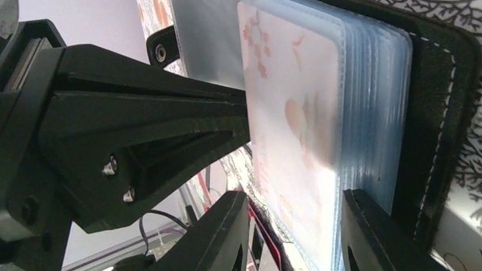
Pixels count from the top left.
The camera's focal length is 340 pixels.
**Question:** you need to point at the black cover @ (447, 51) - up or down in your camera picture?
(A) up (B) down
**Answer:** A

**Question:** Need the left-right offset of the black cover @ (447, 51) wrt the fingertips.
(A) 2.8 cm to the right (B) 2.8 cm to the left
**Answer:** A

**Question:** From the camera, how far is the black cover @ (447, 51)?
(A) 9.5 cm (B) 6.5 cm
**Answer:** B

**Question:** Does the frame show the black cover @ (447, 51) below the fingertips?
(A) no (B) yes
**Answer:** A

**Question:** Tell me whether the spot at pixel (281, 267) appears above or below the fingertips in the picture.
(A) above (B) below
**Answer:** B

